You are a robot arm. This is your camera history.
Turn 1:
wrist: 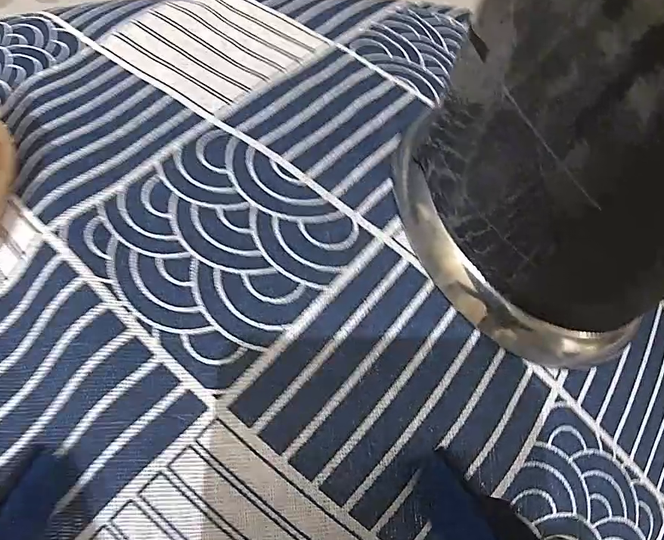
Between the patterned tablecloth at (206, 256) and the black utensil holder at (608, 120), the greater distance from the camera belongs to the patterned tablecloth.
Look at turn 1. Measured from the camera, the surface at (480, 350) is 14.0 cm away.
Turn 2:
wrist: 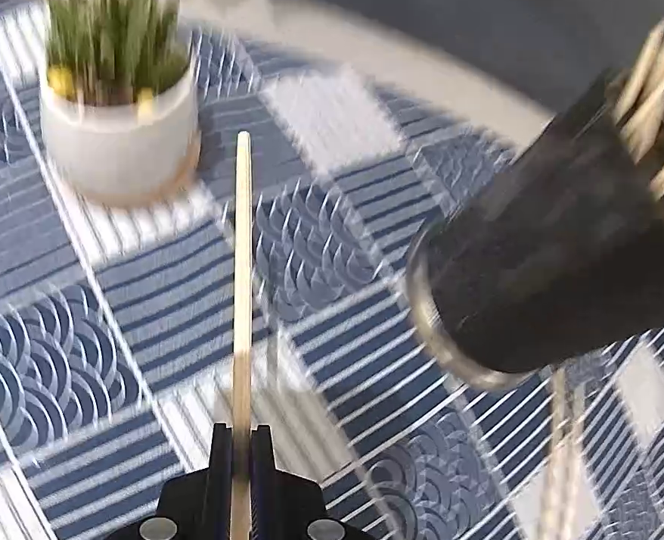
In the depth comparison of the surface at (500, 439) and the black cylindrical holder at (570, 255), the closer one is the black cylindrical holder at (570, 255).
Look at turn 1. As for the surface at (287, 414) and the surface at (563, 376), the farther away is the surface at (563, 376).
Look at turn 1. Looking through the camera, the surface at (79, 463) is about 10.1 cm away.
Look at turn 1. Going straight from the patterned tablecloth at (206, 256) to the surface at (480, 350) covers 8.9 cm.
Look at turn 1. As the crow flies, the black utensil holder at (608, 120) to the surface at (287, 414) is 10.6 cm.
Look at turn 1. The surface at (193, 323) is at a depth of 12.6 cm.
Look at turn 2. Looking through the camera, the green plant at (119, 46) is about 15.0 cm away.
